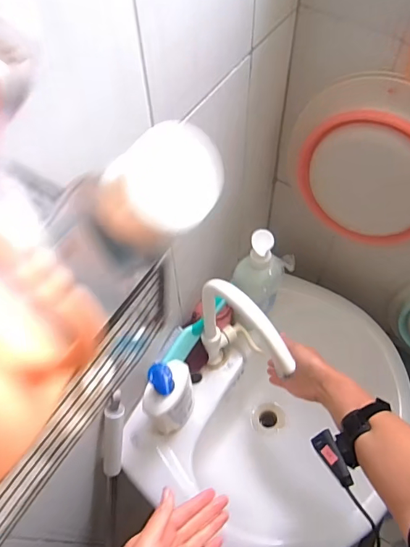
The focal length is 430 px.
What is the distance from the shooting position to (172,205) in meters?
0.146

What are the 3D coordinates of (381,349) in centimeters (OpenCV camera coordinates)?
(34.0, 14.6, 78.7)

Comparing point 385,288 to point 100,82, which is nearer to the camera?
point 100,82

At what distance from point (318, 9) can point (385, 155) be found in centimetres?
20.6

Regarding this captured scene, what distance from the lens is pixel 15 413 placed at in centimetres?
14.2

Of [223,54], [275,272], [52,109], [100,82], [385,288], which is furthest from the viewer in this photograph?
[385,288]

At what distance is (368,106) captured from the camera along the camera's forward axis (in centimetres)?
60.9

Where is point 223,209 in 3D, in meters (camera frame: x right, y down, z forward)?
(0.030, -0.096, 0.687)

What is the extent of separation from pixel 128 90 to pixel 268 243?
0.337 m

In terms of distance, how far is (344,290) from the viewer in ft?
3.049

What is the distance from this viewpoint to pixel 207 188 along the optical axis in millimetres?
150

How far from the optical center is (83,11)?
323 mm

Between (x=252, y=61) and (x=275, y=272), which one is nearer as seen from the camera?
(x=252, y=61)

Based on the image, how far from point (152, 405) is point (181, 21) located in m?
0.449

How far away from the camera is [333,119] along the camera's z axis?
65.0 cm

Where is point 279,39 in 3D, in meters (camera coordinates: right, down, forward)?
(0.102, -0.308, 0.615)

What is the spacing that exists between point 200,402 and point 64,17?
58.5cm

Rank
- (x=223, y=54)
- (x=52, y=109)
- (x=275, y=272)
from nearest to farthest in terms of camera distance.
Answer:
(x=52, y=109) < (x=223, y=54) < (x=275, y=272)

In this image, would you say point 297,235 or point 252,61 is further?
point 297,235

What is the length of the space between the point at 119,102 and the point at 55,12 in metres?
0.089

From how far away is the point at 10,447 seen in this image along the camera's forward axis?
14.1cm

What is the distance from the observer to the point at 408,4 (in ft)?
1.755

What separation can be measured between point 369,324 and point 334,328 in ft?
0.226
